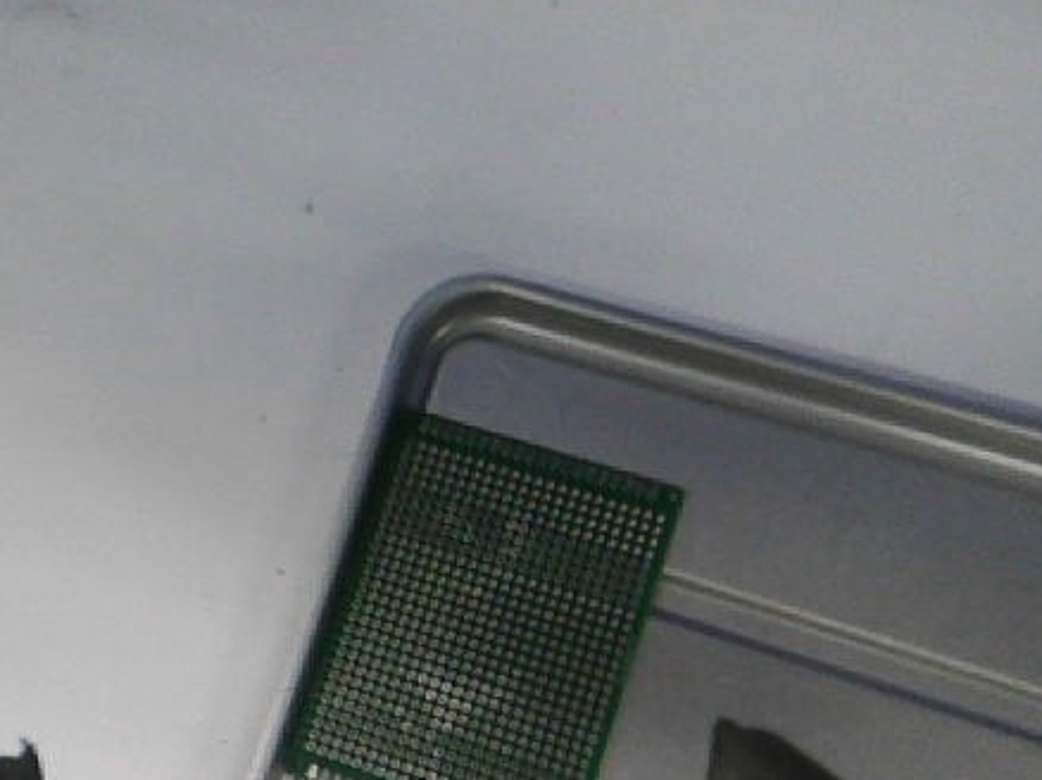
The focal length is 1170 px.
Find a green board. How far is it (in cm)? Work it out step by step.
Location: (491, 598)
Opposite edges: (334, 592), (625, 682)
Span in pixels = sqrt((625 - 334)**2 + (682 - 592)**2) = 305 px
Actual span ~ 6.2 cm
Depth = focal length * actual span / span in pixels = 1170 * 6.2 / 305 = 23.8 cm
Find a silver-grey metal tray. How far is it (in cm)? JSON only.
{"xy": [893, 588], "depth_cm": 23.2}
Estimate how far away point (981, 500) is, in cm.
23.1
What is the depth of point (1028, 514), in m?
0.230
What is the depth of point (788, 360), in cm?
23.5
